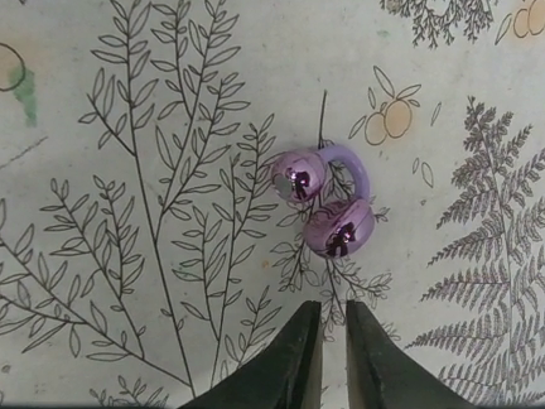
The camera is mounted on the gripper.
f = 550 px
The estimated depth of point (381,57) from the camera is 14.1 cm.
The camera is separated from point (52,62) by 10.7 cm.
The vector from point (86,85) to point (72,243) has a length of 3.2 cm.
